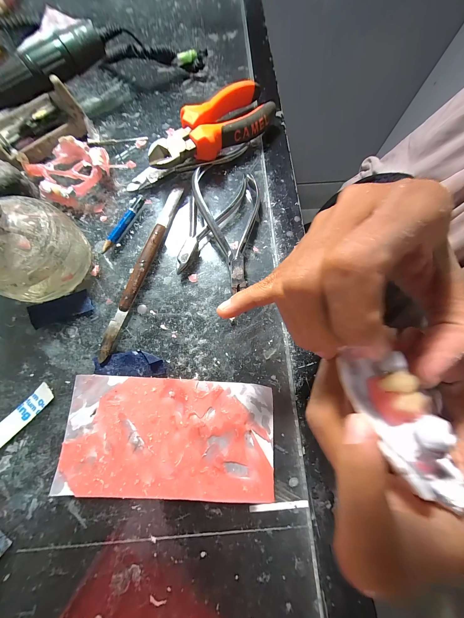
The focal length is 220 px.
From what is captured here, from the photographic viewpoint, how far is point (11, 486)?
14.8cm

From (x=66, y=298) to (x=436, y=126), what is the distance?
362 millimetres

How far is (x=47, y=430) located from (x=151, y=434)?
0.250 ft

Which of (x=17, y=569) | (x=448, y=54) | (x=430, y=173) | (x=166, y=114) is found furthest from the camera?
(x=448, y=54)

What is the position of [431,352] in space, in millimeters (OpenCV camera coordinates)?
(82, 18, 90)

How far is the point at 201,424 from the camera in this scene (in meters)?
0.16

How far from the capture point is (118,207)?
215 millimetres

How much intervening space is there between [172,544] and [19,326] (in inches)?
7.71

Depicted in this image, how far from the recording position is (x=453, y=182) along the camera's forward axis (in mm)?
177

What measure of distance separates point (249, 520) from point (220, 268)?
18.9 cm

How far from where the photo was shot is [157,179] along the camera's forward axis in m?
0.21

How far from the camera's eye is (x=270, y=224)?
214 mm

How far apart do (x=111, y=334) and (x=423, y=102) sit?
104.9 centimetres

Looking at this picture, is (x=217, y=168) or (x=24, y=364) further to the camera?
(x=217, y=168)

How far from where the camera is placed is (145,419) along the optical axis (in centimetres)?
15.8

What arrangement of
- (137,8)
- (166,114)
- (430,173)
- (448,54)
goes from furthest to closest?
1. (448,54)
2. (137,8)
3. (166,114)
4. (430,173)

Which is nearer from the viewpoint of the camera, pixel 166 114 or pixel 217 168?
pixel 217 168

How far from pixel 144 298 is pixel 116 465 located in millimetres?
123

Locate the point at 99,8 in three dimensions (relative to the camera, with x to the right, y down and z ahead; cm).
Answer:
(-19.7, -44.4, 32.4)

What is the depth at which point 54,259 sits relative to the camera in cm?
15.7

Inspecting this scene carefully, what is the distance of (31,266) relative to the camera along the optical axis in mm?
150

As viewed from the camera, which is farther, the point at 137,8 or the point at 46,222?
the point at 137,8

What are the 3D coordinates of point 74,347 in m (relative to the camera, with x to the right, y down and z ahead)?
(-0.125, 0.031, 0.175)
